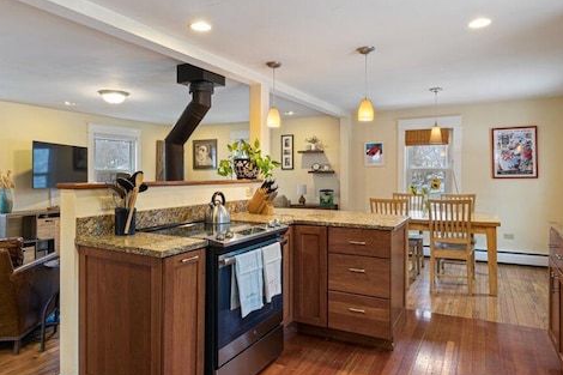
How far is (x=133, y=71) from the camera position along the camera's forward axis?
3.79 m

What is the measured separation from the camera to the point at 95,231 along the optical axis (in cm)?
219

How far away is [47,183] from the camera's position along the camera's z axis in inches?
215

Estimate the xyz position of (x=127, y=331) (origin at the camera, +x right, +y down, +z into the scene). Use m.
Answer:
(-0.77, 0.72, 1.95)

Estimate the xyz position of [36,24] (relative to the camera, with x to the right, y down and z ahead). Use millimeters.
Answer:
(-1692, -1125, 2596)

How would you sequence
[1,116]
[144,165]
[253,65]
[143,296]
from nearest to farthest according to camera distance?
1. [143,296]
2. [253,65]
3. [1,116]
4. [144,165]

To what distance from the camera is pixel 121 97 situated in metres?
4.72

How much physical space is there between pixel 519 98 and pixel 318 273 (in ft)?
13.8

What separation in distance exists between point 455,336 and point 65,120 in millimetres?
5982

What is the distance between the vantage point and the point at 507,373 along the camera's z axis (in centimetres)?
255

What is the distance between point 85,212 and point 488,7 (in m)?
2.72

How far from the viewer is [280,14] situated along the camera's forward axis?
250 centimetres

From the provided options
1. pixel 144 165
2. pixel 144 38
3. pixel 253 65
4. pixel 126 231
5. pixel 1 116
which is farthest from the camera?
pixel 144 165

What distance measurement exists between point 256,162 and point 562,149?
423 centimetres

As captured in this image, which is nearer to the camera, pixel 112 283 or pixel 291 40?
pixel 112 283

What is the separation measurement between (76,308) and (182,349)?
68 cm

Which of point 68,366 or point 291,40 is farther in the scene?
point 291,40

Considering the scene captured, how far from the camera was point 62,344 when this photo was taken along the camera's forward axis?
2.17 m

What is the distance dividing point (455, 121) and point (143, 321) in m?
5.32

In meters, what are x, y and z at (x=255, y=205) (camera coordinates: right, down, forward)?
(-0.23, 0.16, 3.48)

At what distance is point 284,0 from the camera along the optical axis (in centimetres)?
230

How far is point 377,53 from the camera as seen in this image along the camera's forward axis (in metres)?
3.31

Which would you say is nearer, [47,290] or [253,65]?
[47,290]
